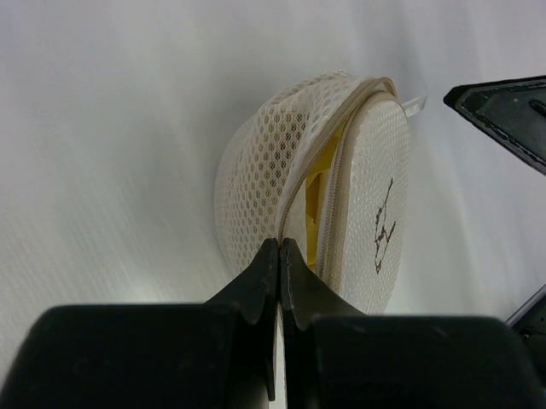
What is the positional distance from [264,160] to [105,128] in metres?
0.114

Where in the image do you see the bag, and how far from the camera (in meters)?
[264, 162], 0.156 meters

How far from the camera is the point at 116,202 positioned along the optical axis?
20.8cm

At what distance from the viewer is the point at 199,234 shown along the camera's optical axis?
233 mm

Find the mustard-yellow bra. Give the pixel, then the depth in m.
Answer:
(317, 192), 0.134 m

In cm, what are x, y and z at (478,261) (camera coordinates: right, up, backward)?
(23.4, -6.5, -38.5)

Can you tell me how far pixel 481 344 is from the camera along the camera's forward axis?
1.23 inches

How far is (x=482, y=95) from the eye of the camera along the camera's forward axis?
0.188 meters

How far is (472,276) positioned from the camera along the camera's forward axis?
38.0 cm

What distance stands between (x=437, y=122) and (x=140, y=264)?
31.1 centimetres

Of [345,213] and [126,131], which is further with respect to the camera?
[126,131]

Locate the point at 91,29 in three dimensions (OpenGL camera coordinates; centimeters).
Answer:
(-11.2, 10.6, -19.9)

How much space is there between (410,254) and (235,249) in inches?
8.66

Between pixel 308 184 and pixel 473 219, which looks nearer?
pixel 308 184

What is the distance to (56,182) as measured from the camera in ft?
0.635

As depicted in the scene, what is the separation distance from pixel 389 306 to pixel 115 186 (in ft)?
0.863

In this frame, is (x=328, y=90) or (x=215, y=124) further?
(x=215, y=124)

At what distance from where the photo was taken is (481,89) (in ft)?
0.621

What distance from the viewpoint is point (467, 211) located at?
37.2cm
